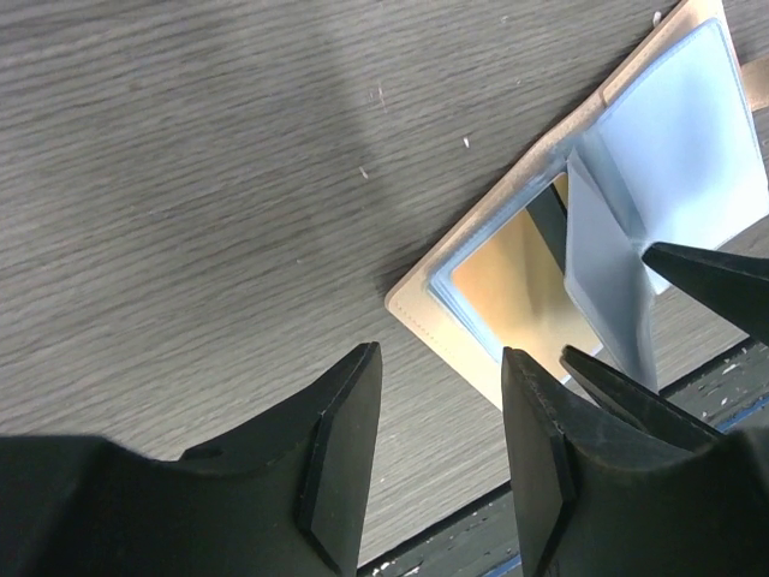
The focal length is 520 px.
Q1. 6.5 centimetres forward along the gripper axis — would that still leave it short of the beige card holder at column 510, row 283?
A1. No.

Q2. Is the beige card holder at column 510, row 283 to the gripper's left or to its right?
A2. right

